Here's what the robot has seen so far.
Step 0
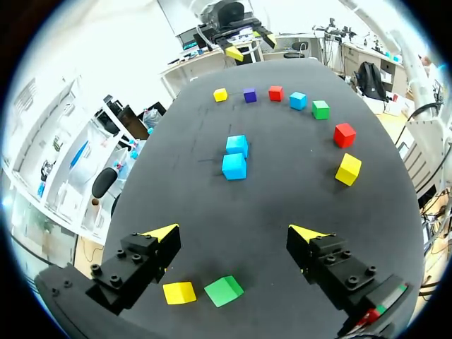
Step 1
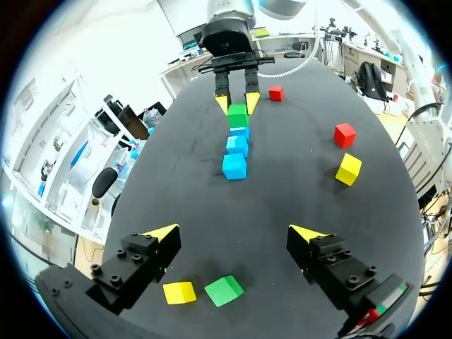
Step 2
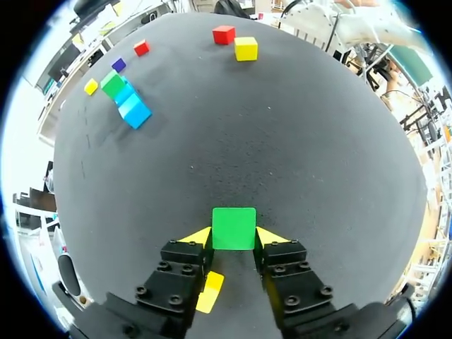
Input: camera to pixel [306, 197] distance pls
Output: 12.3 centimetres
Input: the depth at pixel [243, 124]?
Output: 14.6 centimetres
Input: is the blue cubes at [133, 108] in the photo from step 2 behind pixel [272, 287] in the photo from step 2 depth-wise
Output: yes
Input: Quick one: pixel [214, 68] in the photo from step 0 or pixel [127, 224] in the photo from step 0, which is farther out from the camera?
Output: pixel [214, 68] in the photo from step 0
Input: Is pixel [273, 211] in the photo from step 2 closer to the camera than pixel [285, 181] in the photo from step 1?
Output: yes
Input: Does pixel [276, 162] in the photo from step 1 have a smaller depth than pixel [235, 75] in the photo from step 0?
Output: yes
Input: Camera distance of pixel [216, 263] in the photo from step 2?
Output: 11.7 centimetres
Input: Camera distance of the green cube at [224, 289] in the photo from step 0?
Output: 12.6 centimetres
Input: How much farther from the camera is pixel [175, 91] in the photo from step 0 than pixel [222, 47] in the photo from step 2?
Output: 248.7 centimetres
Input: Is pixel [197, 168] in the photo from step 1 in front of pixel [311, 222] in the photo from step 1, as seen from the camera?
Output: no
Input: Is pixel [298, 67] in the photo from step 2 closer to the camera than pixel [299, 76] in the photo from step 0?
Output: yes
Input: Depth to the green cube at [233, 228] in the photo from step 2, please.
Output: 9.2 centimetres
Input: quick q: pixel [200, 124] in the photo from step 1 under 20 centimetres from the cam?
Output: no
